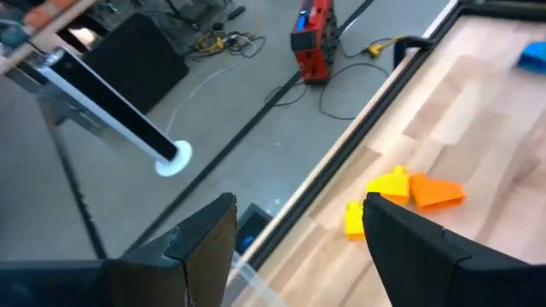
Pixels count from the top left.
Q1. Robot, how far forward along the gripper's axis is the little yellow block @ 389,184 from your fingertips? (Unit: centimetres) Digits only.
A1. 30.1

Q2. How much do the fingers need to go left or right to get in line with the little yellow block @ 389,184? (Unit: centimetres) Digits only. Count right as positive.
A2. +17.0

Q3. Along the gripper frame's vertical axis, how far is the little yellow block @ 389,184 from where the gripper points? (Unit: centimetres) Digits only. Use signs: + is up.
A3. -13.7

